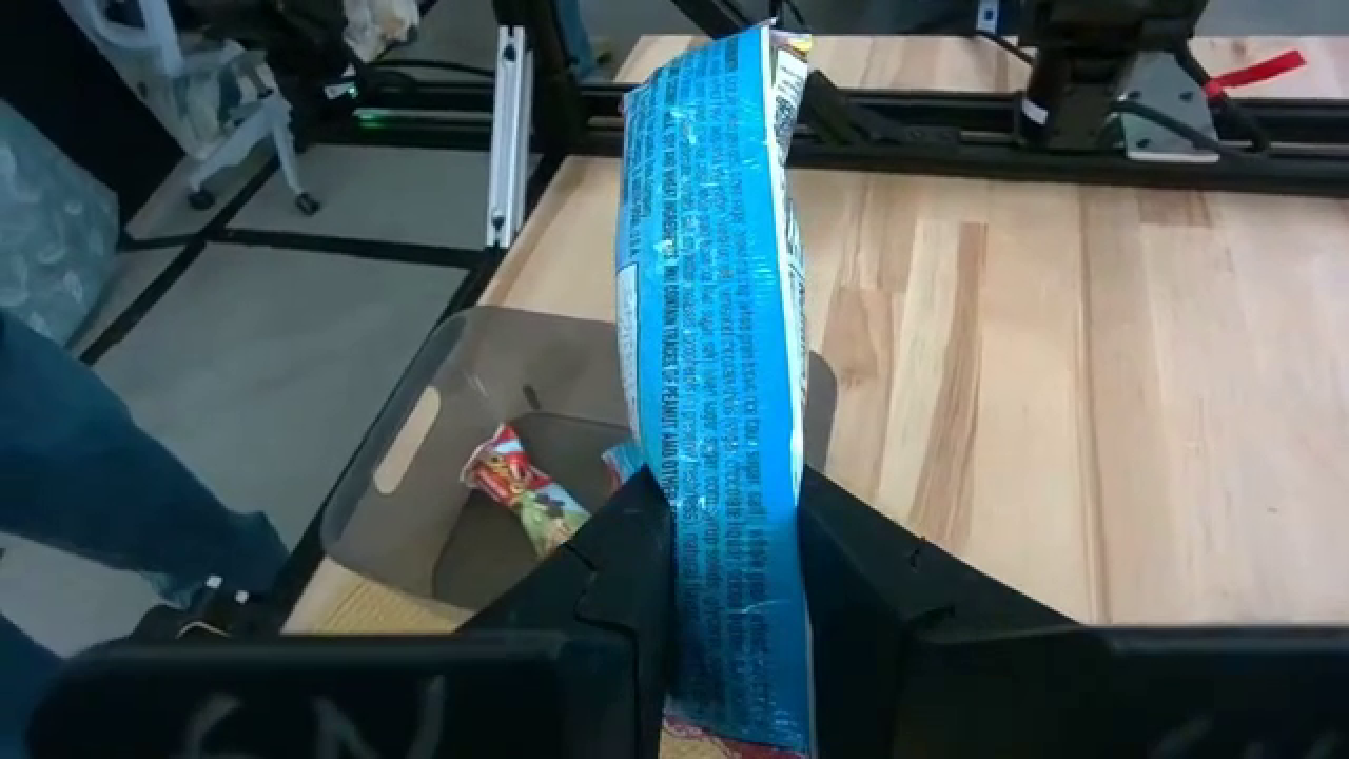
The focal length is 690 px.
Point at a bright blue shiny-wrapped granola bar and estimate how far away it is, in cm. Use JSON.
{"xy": [715, 340], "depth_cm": 8.9}
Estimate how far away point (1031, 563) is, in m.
0.308
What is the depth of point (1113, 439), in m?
0.338
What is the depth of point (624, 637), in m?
0.057
